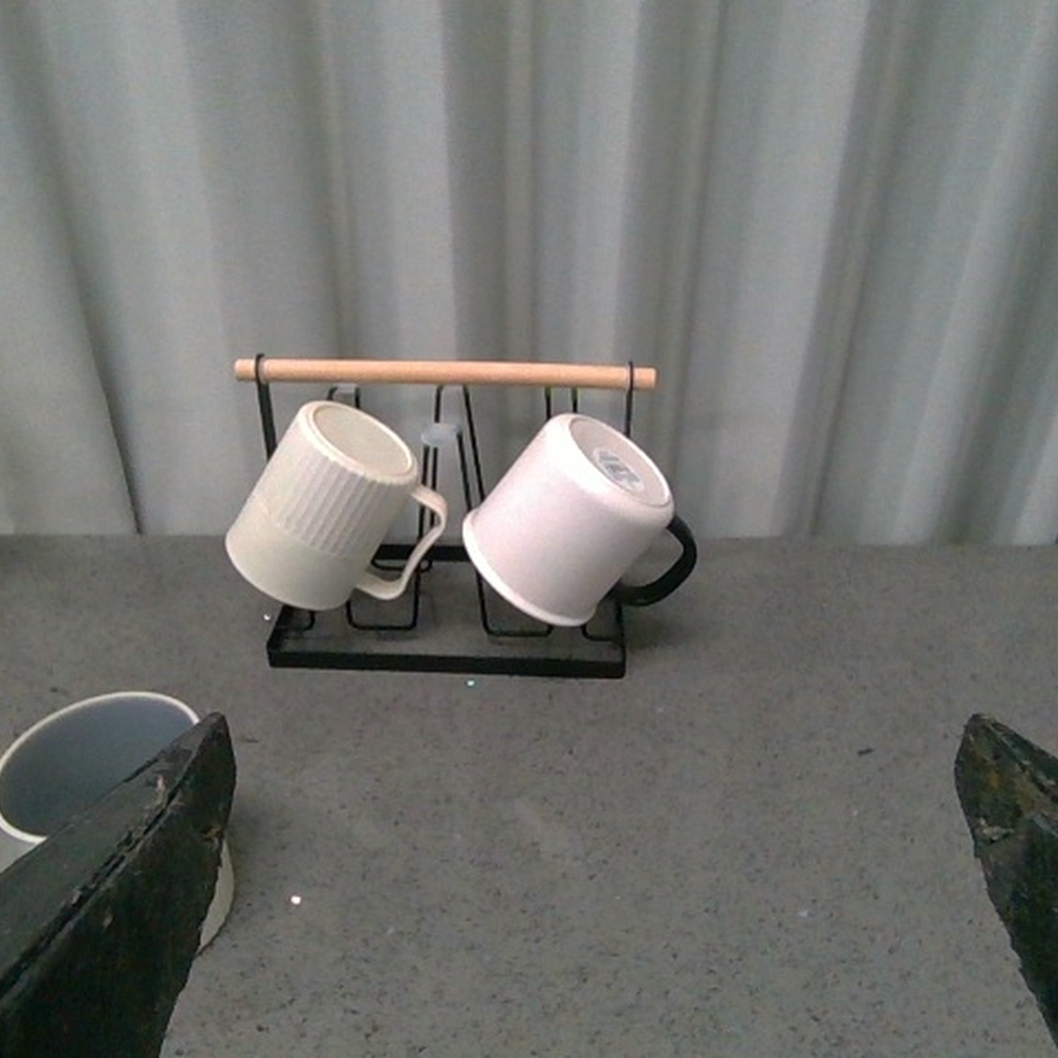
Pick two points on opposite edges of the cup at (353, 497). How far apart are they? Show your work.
Physical size ≈ 11.4 cm
Edge pixels: (288, 602), (393, 434)
Size in pixels = sqrt((393 - 288)^2 + (602 - 434)^2) = 198 px
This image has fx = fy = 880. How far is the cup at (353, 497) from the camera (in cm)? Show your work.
Distance = focal length * physical size / size in pixels = 880 * 11.4 / 198 = 50.7 cm
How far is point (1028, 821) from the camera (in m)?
0.085
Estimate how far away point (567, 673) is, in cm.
55.0
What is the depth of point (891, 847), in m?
0.436
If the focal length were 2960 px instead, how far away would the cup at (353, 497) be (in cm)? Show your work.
Distance = focal length * physical size / size in pixels = 2960 * 11.4 / 198 = 170.4 cm
